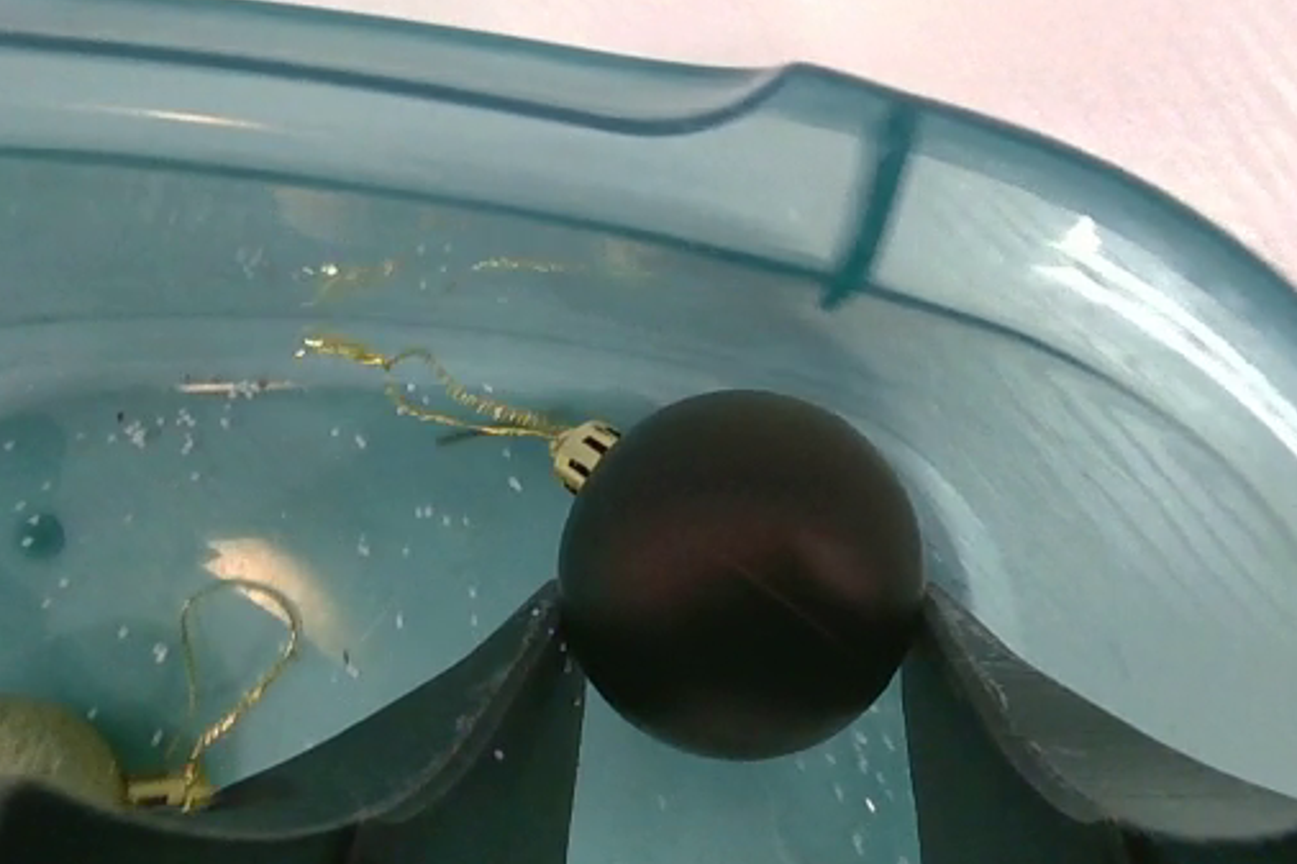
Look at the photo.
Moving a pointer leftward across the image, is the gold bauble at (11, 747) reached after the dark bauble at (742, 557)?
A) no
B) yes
B
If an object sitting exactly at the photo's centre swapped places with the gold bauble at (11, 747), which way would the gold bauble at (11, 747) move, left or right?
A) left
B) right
B
